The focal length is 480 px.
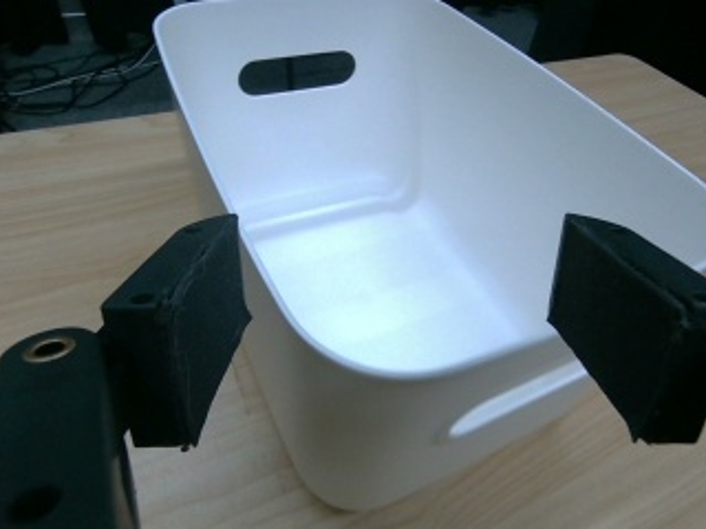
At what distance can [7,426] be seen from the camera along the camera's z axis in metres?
0.057

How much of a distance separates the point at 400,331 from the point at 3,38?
2122 millimetres

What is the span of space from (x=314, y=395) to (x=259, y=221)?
0.800 ft

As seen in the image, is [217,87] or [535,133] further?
[217,87]

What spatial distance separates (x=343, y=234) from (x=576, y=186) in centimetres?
17.2

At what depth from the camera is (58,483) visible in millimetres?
50

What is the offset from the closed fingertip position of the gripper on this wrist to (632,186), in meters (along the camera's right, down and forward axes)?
(0.124, -0.033, 0.115)

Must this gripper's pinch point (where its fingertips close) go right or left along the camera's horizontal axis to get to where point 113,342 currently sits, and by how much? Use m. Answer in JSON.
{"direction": "left", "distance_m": 0.045}

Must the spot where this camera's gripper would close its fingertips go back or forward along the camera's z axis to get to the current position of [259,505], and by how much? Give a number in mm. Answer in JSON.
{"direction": "forward", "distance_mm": 129}

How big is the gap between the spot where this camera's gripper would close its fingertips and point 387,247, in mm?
254

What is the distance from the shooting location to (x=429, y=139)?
0.361 m

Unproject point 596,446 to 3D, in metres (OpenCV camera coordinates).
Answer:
(0.141, 0.105, 0.271)

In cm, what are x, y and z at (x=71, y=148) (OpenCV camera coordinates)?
(-23.7, -9.8, 41.0)

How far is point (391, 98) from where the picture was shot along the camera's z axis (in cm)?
36.7

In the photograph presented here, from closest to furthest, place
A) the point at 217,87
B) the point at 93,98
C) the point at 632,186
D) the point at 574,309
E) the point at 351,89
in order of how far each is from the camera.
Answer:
the point at 574,309 < the point at 632,186 < the point at 217,87 < the point at 351,89 < the point at 93,98

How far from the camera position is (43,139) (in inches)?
16.35

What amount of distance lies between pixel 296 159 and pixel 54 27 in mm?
2018

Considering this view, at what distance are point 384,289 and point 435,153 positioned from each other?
112mm

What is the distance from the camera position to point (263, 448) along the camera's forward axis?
0.837 ft

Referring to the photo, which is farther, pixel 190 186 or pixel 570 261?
pixel 190 186

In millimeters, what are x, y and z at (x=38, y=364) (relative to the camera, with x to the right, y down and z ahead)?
(-43, 14, 67)

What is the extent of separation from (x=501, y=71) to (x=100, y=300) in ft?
0.931

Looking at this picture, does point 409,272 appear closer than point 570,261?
No

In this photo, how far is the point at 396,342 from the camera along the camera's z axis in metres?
0.303

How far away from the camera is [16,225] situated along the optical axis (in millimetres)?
344

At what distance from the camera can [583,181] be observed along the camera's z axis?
0.246m

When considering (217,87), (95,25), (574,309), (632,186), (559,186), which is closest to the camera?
(574,309)
